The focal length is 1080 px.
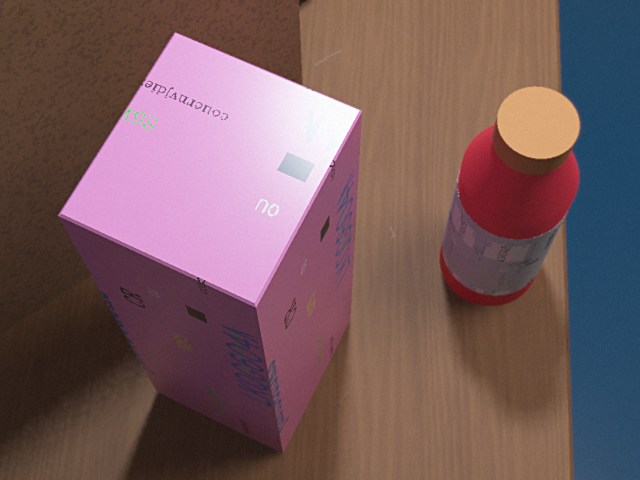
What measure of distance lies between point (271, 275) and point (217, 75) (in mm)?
68

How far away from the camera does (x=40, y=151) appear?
407 millimetres

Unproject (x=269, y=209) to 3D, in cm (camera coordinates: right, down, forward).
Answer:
(-1.5, -0.9, 31.3)

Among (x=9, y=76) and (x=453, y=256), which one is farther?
(x=453, y=256)

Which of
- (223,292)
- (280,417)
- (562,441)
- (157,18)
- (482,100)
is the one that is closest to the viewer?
(223,292)

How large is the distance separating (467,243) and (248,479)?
0.467 feet

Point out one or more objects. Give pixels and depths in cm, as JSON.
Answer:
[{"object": "box", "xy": [225, 235], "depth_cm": 31.0}]

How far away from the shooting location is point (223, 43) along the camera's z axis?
42.8cm

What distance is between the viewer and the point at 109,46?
0.383 m

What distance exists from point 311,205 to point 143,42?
11.8 cm

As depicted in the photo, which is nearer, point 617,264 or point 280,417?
point 280,417

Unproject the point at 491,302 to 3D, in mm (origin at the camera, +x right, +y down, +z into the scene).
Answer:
(80, 29, 505)

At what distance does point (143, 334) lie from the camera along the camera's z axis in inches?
15.76

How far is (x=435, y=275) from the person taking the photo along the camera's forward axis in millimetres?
516

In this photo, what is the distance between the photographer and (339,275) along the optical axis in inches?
16.51

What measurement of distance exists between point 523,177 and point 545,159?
18 mm

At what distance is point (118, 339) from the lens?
0.504 meters

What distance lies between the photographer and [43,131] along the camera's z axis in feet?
1.307
